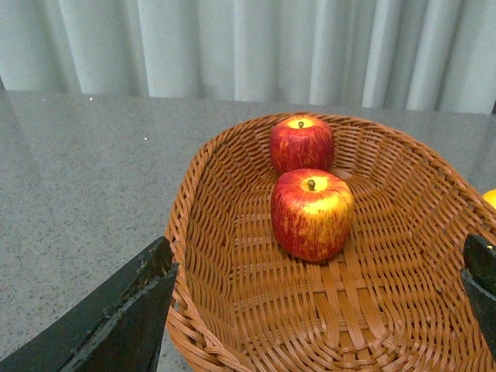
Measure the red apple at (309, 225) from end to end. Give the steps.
Real span ≈ 7.5 cm
Edge pixels: (305, 259), (316, 170)
Span in the image = √((316 − 305)² + (259 − 170)²) = 90 px
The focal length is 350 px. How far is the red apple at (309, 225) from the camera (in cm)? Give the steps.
Distance from the camera = focal length × real span / span in the image = 350 × 7.5 / 90 = 29.2 cm
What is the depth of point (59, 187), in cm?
40.0
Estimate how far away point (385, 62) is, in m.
0.623
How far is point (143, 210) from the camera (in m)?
0.366
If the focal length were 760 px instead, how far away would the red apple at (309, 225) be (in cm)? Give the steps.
Distance from the camera = focal length × real span / span in the image = 760 × 7.5 / 90 = 63.3 cm
